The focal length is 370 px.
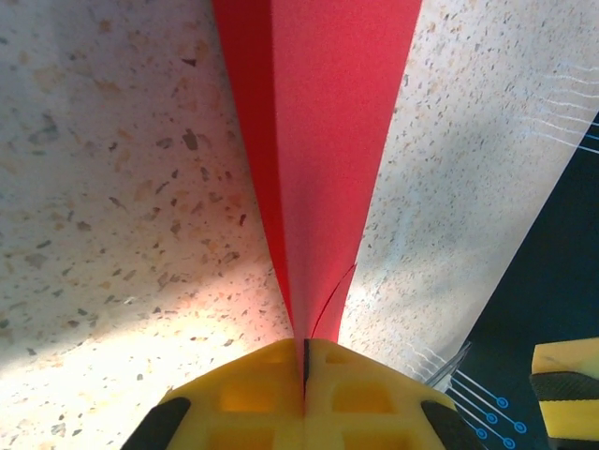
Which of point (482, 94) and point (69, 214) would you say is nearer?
point (69, 214)

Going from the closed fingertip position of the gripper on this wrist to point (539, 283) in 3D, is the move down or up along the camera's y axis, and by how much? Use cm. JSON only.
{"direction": "down", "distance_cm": 6.1}

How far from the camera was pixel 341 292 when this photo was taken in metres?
0.164

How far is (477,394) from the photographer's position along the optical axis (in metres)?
0.640

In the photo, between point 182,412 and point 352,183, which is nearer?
point 182,412

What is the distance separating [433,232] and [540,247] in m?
0.473

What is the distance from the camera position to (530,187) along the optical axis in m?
0.387

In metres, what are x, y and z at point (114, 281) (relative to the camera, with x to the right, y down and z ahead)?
(-0.042, 0.013, 0.083)

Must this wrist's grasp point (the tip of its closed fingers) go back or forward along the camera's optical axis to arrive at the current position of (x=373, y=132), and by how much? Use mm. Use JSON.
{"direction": "forward", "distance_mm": 31}

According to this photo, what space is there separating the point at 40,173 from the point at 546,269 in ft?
2.247

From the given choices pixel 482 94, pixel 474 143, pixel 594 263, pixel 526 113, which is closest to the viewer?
pixel 482 94

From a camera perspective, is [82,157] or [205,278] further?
[205,278]

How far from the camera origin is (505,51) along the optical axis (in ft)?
0.587

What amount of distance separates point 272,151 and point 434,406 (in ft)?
0.213

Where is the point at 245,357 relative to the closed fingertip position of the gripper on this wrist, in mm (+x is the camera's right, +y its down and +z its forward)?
(-13, -6, -14)

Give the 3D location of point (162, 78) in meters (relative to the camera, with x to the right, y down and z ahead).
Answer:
(-0.026, -0.028, 0.070)

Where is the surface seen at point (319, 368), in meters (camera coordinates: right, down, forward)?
(0.004, 0.029, 0.074)

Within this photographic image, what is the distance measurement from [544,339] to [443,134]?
57.0cm

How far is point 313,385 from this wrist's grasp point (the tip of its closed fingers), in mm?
26

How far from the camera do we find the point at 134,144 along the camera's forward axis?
0.072m

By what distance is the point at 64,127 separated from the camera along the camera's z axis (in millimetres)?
62

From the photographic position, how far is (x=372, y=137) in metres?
0.125

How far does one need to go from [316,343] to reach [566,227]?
633mm

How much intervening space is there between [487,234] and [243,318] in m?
0.291

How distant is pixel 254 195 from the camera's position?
10.2 centimetres

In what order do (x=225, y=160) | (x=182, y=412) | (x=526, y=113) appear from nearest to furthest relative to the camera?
(x=182, y=412), (x=225, y=160), (x=526, y=113)

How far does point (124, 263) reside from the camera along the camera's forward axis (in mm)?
82
